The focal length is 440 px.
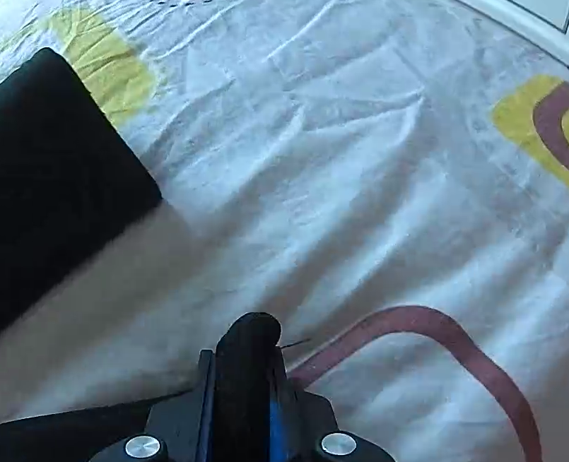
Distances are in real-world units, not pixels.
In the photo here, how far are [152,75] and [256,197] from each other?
11.2 cm

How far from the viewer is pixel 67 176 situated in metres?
0.154

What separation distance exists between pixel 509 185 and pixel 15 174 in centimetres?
19.4

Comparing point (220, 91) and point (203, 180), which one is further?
point (220, 91)

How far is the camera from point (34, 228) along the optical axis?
0.147 m

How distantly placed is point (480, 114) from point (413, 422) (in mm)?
138

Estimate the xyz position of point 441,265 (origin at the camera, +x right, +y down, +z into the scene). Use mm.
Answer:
(54, 11, 142)

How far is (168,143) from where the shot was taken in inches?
7.49

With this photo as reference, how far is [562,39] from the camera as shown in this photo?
763mm

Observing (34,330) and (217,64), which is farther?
(217,64)

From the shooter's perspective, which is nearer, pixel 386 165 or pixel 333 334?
pixel 333 334

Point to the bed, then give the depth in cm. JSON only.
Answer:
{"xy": [377, 135], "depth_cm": 18.0}

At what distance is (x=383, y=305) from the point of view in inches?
5.41

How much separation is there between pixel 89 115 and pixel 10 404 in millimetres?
118

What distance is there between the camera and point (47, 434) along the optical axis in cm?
11.2

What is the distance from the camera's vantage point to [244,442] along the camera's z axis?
99mm

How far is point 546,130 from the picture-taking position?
172 millimetres

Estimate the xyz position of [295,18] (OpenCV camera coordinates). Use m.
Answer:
(0.009, -0.129, 0.244)

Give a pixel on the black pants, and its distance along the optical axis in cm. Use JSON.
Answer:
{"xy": [247, 340], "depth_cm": 11.9}
